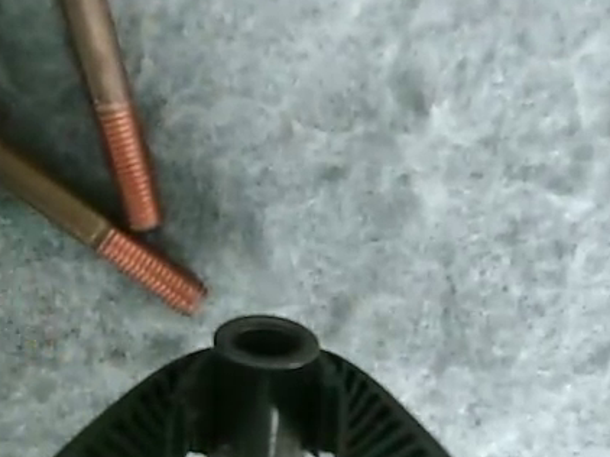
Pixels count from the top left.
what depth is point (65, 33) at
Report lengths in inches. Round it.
6 in
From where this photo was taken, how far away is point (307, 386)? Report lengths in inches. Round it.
4 in
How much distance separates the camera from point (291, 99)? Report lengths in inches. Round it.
6 in
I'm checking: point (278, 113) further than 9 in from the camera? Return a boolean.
False
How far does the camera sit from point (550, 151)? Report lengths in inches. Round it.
6 in
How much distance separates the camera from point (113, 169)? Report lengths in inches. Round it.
6 in
